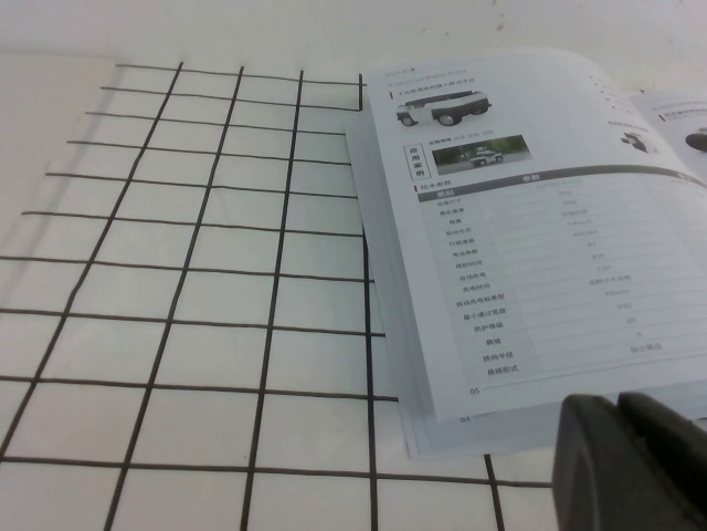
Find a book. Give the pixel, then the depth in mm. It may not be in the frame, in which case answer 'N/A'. [541, 254], 311 mm
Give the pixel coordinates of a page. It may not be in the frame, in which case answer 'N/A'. [530, 221]
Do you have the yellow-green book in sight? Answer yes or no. no
